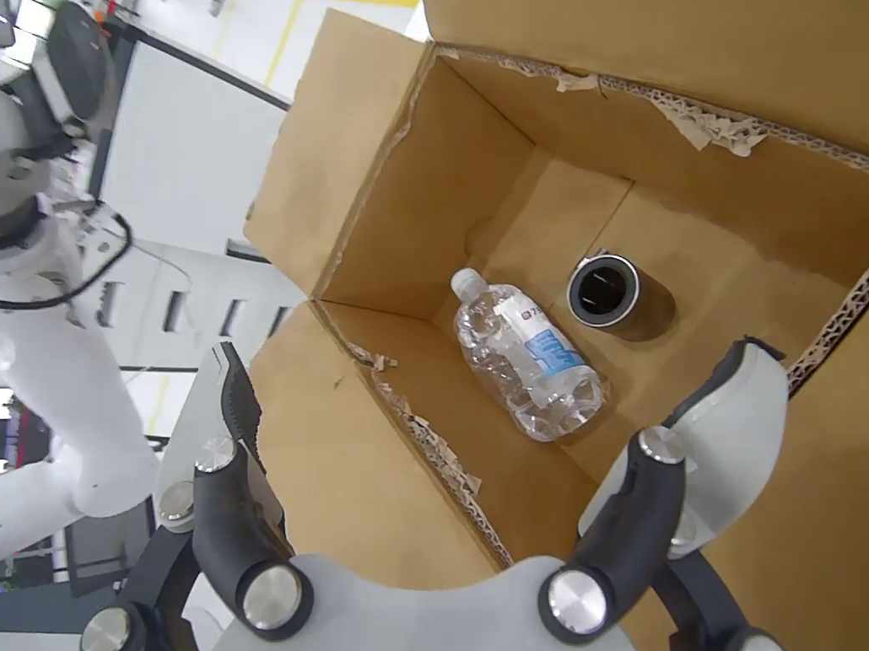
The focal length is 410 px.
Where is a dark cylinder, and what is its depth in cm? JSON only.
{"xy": [607, 290], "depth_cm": 29.6}
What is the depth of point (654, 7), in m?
0.155
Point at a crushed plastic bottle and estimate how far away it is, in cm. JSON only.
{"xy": [526, 361], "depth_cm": 34.4}
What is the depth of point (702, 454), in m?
0.073
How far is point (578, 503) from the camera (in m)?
0.281
